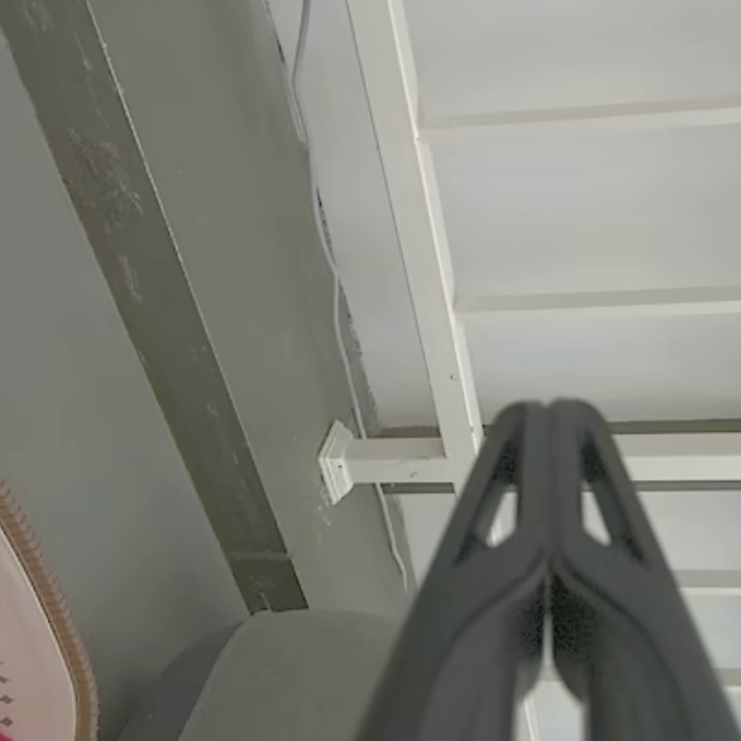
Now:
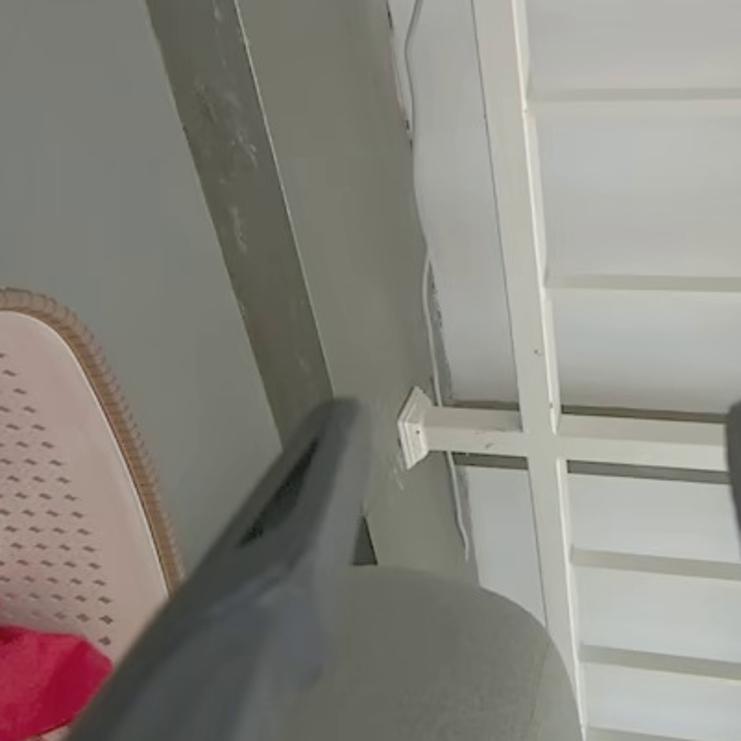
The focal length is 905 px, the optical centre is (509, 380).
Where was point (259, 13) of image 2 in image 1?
[133, 59]
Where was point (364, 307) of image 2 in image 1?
[273, 346]
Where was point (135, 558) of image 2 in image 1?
[28, 635]
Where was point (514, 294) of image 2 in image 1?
[424, 322]
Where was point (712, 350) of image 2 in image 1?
[631, 360]
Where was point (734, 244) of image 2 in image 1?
[643, 255]
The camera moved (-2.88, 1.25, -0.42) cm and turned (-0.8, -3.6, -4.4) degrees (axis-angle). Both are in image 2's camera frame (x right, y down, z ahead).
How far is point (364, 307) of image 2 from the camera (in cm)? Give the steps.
Match in image 1: (273, 346)
Lens distortion: small
Corrected for the turn = (273, 346) rotated by (0.8, 3.6, 4.4) degrees = (336, 318)
Parallax in x = 336 − 364 = -28 px
Pixels from centre = 336 − 509 = -173 px
Depth = (focal length × move right − pixels from centre × move ahead) / parallax = (905 × (-2.88) − (-173) × (-0.42)) / (-28) = (-2606.4 − 72.66) / (-28) = -2679.06 / (-28) = 95.7 cm
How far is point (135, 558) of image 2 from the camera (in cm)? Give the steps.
Match in image 1: (28, 635)
Lens distortion: small
Corrected for the turn = (28, 635) rotated by (0.8, 3.6, 4.4) degrees = (83, 580)
Parallax in x = 83 − 135 = -52 px
Pixels from centre = 83 − 509 = -426 px
Depth = (focal length × move right − pixels from centre × move ahead) / parallax = (905 × (-2.88) − (-426) × (-0.42)) / (-52) = (-2606.4 − 178.92) / (-52) = -2785.32 / (-52) = 53.6 cm
